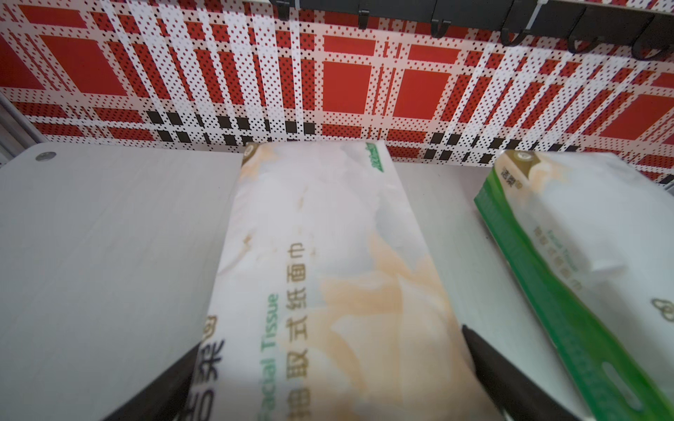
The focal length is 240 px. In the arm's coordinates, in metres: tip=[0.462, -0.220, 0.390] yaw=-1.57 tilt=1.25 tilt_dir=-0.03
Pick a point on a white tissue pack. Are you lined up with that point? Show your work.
White tissue pack: at (320, 237)
Where the gripper would land if it went straight down: (334, 363)
Offset right in the image ~ -0.010 m
Offset up in the image ~ 0.027 m
Image right, in the arm's axes = (cos(yaw), sin(yaw)) = (cos(-1.57), sin(-1.57)) = (0.001, -1.000)
Image up, in the arm's axes = (-sin(yaw), cos(yaw)) = (1.000, 0.001)
Move = offset right * image right + offset up * image up = -0.010 * (0.001, -1.000) + 0.027 * (1.000, 0.001) = (0.027, 0.010) m
New position = tip + move = (0.462, -0.220) + (0.027, 0.010) = (0.489, -0.210) m
Length of the move = sqrt(0.027**2 + 0.010**2) = 0.029 m
Lined up (within 0.02 m)? 0.029 >= 0.02, so no
